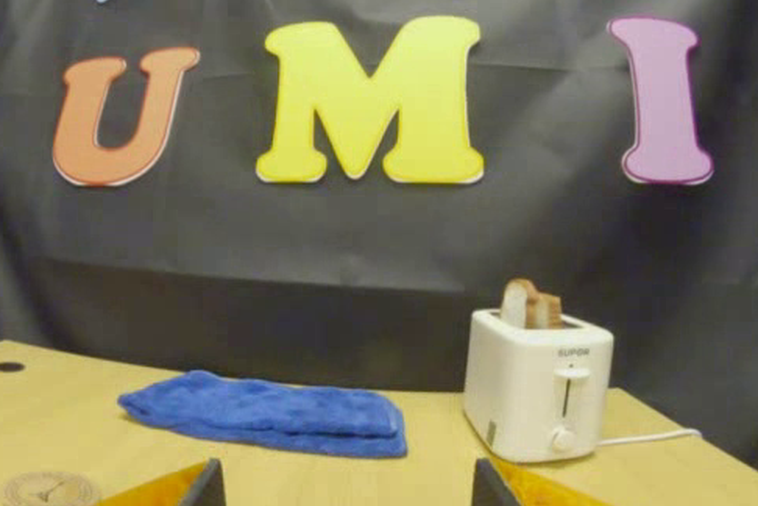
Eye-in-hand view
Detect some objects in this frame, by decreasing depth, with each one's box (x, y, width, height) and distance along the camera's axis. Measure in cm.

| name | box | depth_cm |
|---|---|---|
| colourful wall letter | [51, 47, 149, 139] | 82.2 |
| colourful wall letter | [256, 16, 227, 168] | 73.0 |
| colourful wall letter | [608, 17, 105, 167] | 61.4 |
| blue towel | [119, 370, 288, 88] | 59.6 |
| white toaster | [463, 309, 150, 153] | 47.5 |

